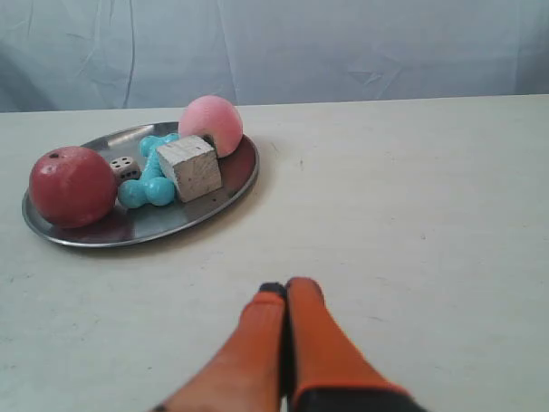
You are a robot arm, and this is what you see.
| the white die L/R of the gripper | left |
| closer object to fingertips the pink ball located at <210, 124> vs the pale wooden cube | the pale wooden cube |
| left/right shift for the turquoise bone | 14.6cm left |
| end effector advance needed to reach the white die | 39.6cm |
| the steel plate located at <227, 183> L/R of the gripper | left |
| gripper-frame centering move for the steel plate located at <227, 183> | 6.5cm left, then 9.3cm down |
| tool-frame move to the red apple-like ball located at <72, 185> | 20.3cm left, then 6.9cm down, then 30.8cm forward |
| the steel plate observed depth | 51.1cm |
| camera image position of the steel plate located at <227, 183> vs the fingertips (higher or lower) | higher |
